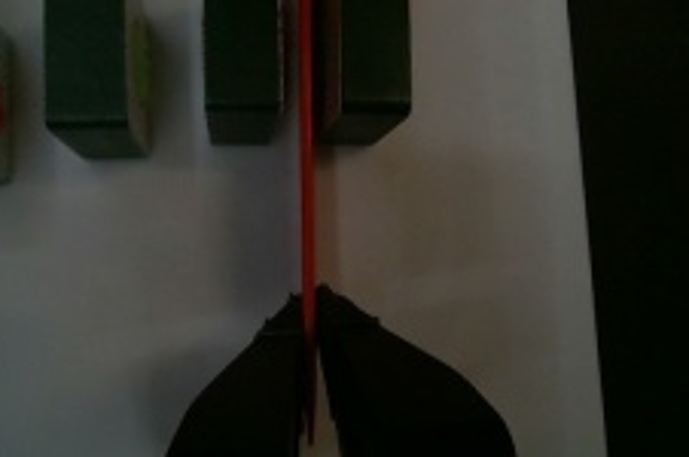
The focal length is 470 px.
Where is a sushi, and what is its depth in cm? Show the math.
Location: (239, 38)
Opposite edges: (205, 38), (282, 38)
Apparent size = 282 − 205 = 77 px
Real size ≈ 1.8 cm
Distance = focal length × real size ÷ apparent size = 470 × 1.8 ÷ 77 = 11.0 cm
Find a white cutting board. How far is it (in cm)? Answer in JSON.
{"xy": [92, 342], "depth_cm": 14.5}
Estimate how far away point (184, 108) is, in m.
0.15
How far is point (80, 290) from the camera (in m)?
0.14
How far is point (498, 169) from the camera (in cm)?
15.8
